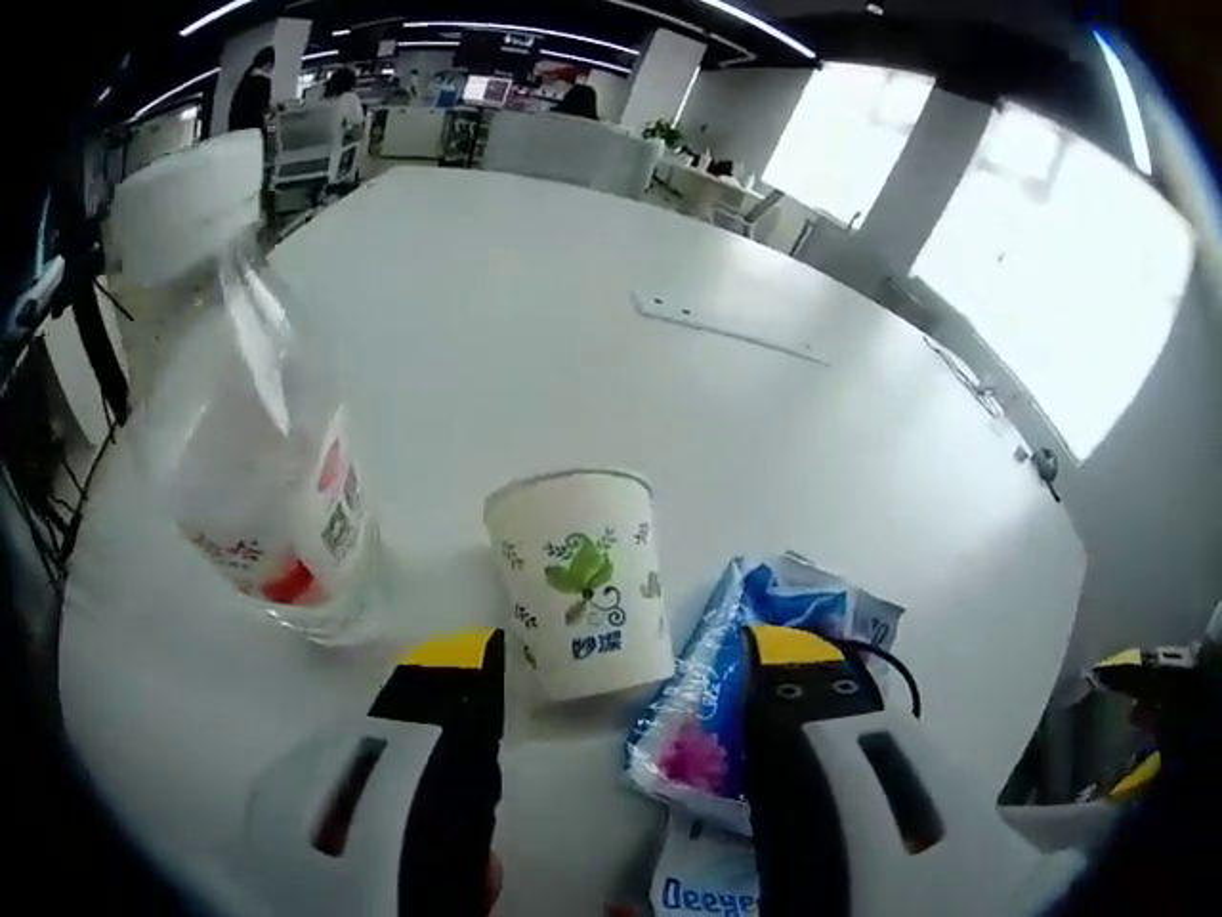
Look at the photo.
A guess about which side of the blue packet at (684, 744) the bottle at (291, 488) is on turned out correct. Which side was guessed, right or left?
left
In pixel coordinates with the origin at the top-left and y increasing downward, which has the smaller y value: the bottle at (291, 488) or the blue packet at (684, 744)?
the bottle
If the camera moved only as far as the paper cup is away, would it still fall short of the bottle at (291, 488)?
no
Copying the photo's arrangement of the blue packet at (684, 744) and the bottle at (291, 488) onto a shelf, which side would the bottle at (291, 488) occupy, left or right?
left
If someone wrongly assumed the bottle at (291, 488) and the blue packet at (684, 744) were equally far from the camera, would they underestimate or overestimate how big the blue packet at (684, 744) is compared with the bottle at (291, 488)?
underestimate
